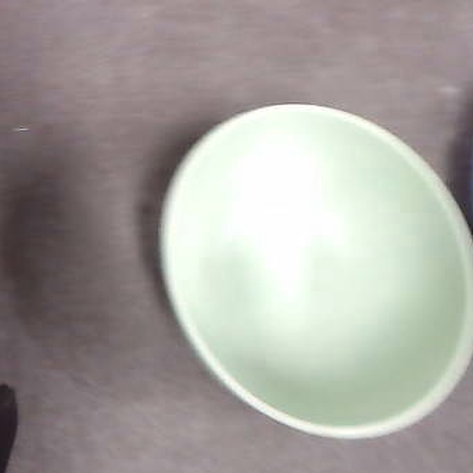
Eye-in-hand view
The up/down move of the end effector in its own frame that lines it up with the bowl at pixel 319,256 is 1.7 in down.
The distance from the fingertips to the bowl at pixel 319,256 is 7.5 in.
